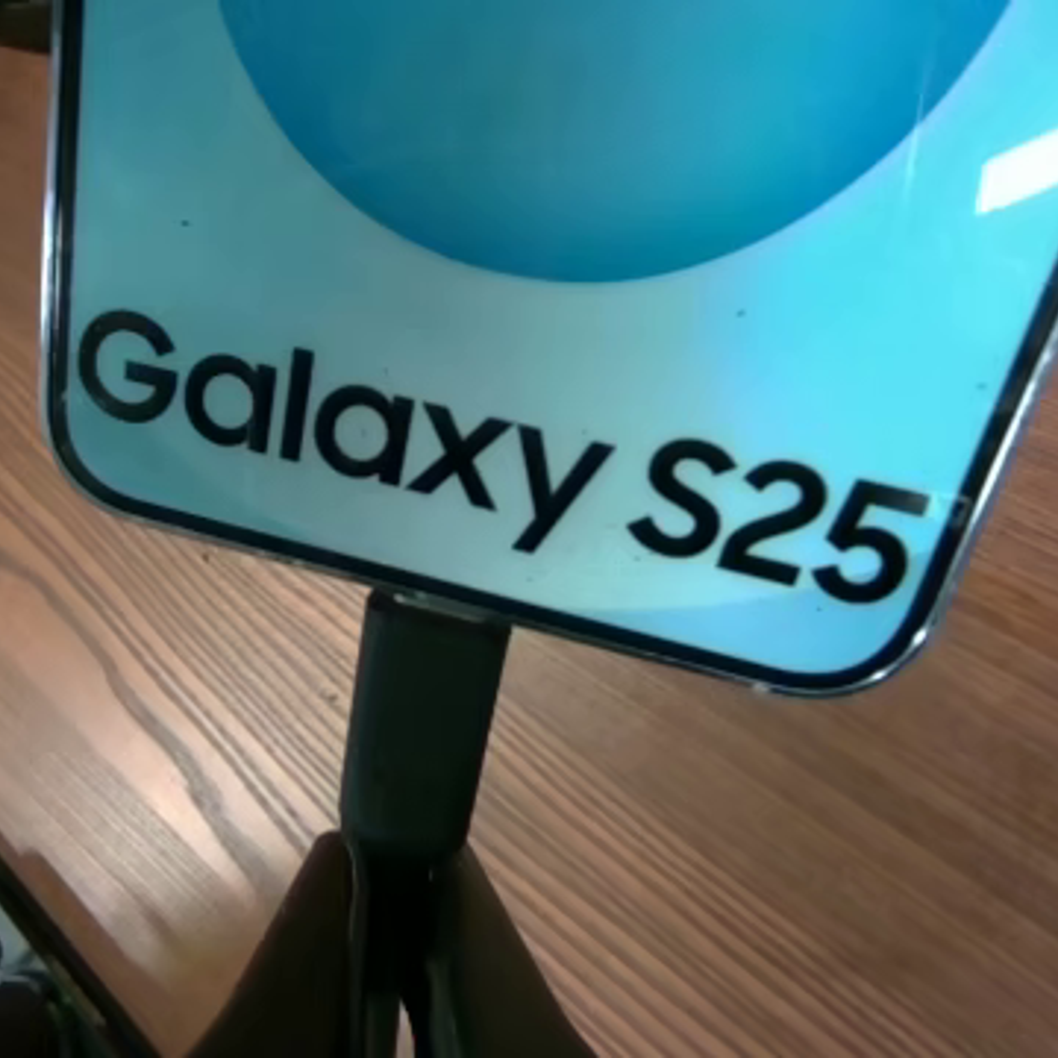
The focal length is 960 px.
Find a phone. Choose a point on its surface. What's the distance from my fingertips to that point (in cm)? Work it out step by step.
Where the fingertips would meet: pixel (393, 877), depth ≈ 9.5 cm
Phone: pixel (565, 292), depth ≈ 6.6 cm
Forward = object depth - fingertip depth = 6.6 - 9.5 = -2.9 cm
Right of the fingertips ≈ 1.2 cm
Down from the fingertips ≈ -5.1 cm
Total distance = √(forward² + right² + down²) = √((-2.9)² + 1.2² + (-5.1)²) = 6.0 cm
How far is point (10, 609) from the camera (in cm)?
54.2
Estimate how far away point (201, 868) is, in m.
0.448
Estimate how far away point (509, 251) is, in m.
0.066
